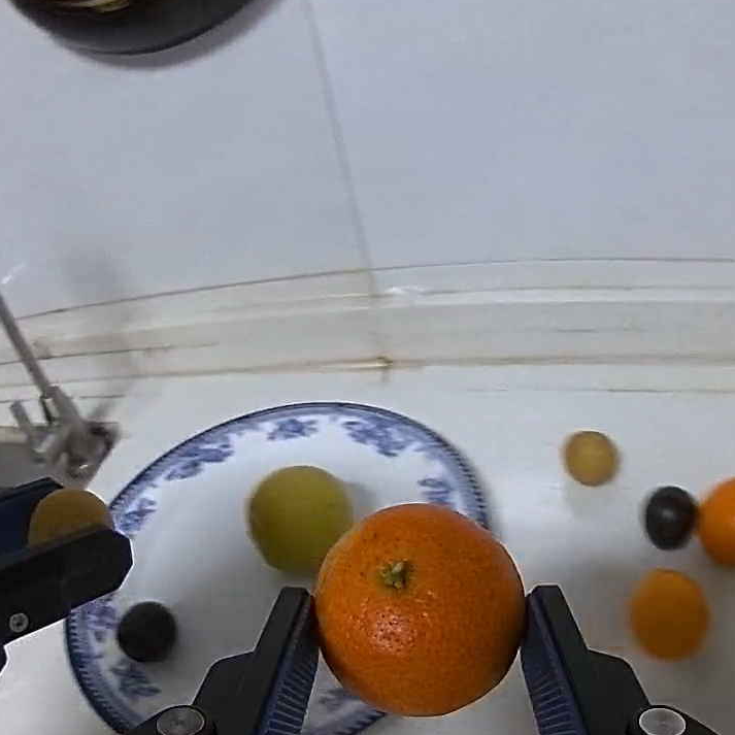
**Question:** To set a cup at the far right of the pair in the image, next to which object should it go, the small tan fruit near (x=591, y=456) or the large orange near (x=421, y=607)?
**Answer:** the small tan fruit

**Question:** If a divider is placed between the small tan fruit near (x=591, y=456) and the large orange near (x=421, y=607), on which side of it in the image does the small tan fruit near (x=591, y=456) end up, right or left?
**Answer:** right

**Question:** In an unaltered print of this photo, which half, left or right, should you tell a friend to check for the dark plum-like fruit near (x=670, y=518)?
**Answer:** right

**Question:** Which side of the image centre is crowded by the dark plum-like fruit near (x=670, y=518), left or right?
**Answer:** right

